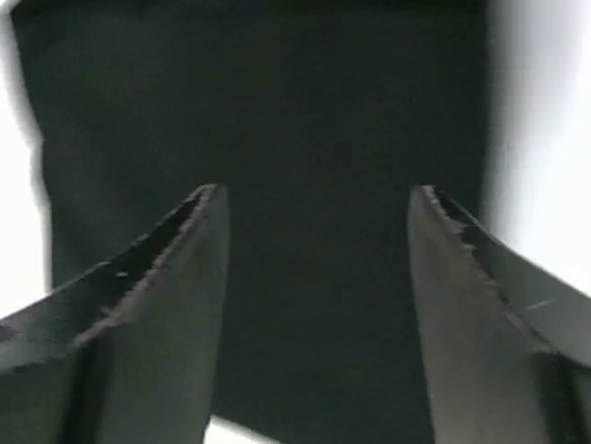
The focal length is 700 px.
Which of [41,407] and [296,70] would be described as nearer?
[41,407]

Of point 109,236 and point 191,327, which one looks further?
point 109,236

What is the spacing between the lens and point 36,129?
352mm

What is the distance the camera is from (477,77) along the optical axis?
0.245 m

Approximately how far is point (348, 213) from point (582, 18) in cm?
11.2

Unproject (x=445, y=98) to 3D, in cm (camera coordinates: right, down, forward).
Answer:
(5.5, -4.5, 25.1)

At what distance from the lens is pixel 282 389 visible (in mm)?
318

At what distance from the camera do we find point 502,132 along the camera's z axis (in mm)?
247

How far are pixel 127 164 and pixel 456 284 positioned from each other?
0.235 m

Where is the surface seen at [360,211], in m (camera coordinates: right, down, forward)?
(0.026, -0.005, 0.277)

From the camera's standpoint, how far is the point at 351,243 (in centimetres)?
28.4

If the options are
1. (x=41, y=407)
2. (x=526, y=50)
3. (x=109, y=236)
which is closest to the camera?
(x=41, y=407)

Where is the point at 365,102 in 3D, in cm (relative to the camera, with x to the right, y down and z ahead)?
(2.7, -4.6, 26.2)

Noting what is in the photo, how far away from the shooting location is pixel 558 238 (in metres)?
0.247

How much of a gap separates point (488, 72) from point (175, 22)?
0.432ft

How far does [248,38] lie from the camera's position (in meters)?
0.274

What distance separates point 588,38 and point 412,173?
7.9 cm

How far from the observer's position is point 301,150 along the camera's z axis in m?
0.277

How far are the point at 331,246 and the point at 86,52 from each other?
14.5cm

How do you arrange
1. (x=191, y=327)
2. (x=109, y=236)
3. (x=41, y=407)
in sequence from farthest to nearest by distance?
(x=109, y=236)
(x=191, y=327)
(x=41, y=407)

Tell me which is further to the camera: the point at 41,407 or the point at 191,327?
the point at 191,327

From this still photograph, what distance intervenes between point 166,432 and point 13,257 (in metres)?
0.327

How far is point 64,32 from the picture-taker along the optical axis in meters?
0.324
